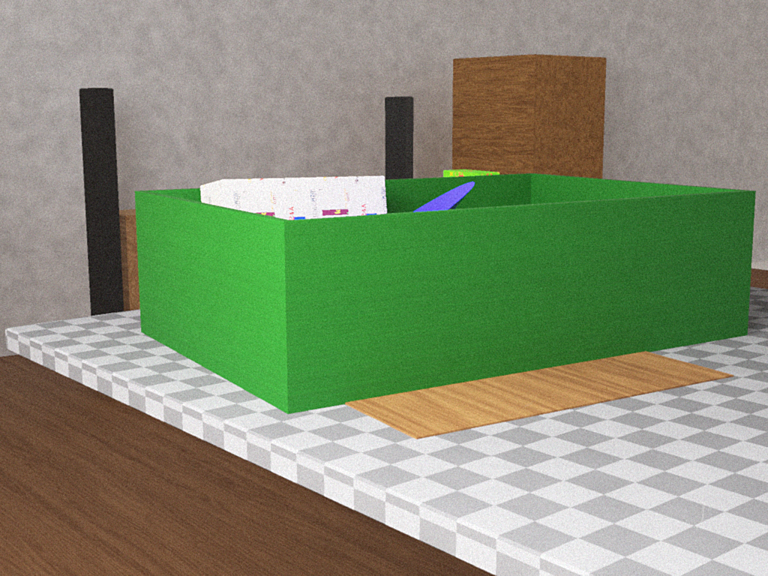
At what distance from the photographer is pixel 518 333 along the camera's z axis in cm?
103.2

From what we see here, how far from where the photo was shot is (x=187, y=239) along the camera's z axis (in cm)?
108.0

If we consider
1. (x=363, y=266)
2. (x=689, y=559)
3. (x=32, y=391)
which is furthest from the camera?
(x=32, y=391)

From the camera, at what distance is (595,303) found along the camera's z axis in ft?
3.545

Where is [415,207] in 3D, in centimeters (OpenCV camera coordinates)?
(4.3, -11.0, 141.1)

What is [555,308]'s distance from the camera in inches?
41.45

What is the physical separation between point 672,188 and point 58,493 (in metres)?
1.751

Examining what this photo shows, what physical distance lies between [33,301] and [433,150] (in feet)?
6.243

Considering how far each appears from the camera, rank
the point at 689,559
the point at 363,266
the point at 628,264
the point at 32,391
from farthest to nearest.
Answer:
1. the point at 32,391
2. the point at 628,264
3. the point at 363,266
4. the point at 689,559

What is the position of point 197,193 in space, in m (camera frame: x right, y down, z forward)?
(-0.225, -0.114, 1.245)

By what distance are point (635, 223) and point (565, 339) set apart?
148 mm

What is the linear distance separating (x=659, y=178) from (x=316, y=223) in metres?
4.949

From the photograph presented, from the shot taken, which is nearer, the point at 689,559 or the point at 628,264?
the point at 689,559

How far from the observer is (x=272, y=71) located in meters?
4.256

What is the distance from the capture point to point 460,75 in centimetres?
432.2

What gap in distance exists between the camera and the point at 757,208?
19.815 ft

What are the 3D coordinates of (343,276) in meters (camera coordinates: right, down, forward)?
(-0.036, -0.010, 0.917)

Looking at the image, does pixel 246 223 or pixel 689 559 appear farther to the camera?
pixel 246 223

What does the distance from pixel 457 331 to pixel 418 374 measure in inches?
2.26

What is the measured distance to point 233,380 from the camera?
1.008 meters

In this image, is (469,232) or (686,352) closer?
(469,232)

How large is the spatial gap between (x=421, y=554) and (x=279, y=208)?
1.139 metres

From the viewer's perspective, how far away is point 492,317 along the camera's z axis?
1.012 metres
